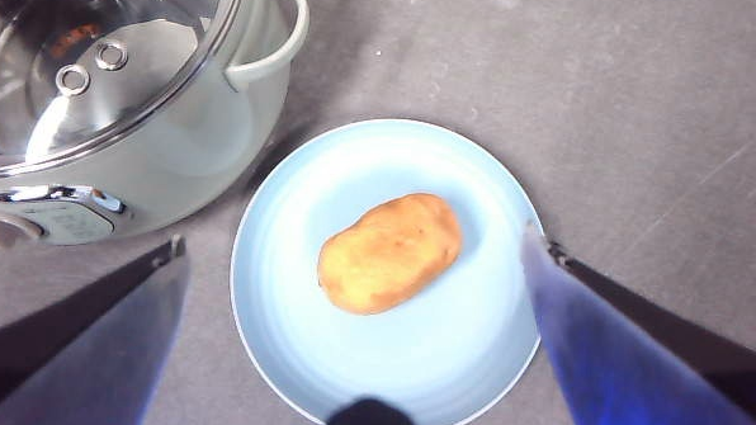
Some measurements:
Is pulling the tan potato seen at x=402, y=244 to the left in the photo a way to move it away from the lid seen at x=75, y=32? no
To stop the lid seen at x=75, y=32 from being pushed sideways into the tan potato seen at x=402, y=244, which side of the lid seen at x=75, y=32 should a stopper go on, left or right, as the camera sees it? right
